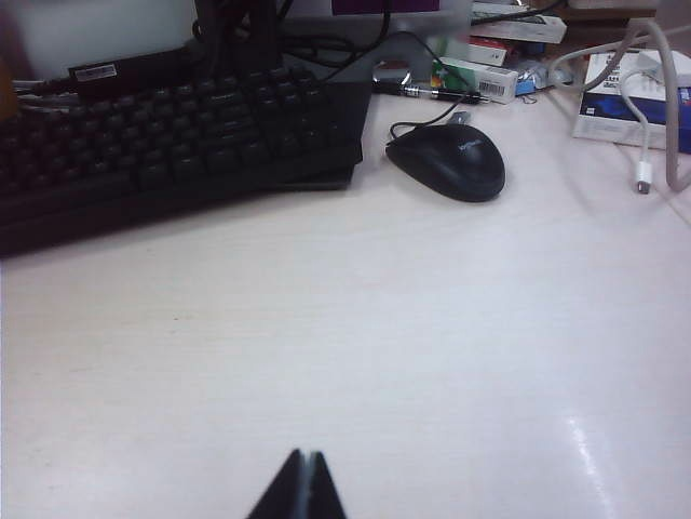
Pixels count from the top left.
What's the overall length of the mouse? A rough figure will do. About 9 cm
